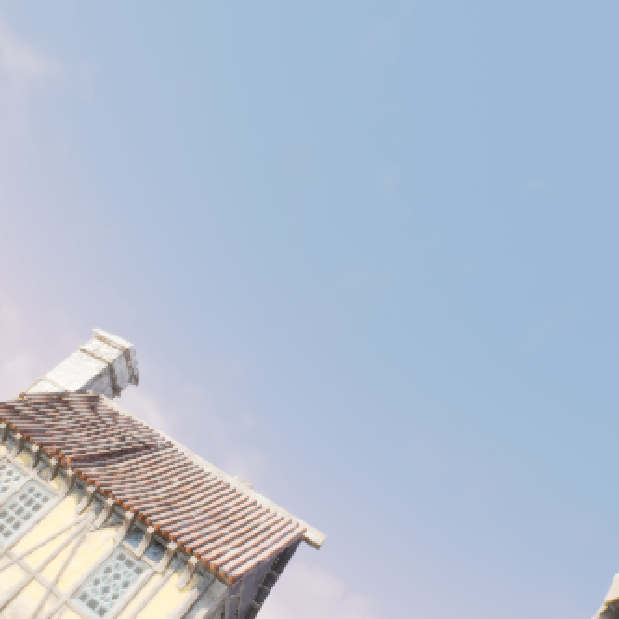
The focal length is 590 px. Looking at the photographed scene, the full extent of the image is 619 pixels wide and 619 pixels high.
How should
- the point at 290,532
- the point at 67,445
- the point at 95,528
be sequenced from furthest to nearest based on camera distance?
1. the point at 290,532
2. the point at 67,445
3. the point at 95,528

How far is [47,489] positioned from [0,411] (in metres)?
2.20

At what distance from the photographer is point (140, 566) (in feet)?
32.2

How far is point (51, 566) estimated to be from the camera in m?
9.53

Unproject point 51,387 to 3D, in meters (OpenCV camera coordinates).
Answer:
(-7.04, 2.13, 15.06)

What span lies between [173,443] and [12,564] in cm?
550

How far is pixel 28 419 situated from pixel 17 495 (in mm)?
2005

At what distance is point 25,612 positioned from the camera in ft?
28.9

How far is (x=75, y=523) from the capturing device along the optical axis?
33.6ft

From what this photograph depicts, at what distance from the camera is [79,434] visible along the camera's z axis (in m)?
12.6

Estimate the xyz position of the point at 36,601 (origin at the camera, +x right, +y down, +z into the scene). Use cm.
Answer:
(-474, 508, 899)

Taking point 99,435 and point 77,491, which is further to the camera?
point 99,435

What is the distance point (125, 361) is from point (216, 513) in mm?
6309

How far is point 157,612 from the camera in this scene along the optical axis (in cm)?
923

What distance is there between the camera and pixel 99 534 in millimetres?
10175

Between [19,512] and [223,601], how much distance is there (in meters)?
4.33

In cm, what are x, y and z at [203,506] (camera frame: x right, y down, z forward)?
(-231, 431, 1218)

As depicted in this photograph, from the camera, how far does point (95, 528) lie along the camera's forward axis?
33.5ft

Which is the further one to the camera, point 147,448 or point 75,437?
point 147,448

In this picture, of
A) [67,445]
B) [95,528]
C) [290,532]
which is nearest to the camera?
[95,528]

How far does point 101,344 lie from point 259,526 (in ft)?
24.7

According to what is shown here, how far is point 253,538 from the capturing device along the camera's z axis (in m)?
11.7
